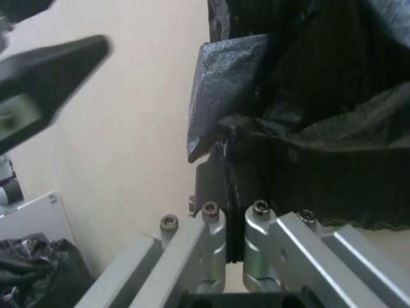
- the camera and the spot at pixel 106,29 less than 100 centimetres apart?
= Yes
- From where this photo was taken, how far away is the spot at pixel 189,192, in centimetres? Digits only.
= 48.2
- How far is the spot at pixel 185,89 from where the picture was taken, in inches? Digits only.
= 16.0
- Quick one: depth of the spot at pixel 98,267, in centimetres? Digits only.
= 98.4
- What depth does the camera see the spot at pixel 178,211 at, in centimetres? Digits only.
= 53.4
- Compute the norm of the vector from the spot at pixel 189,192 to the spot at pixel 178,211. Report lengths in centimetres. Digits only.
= 7.5
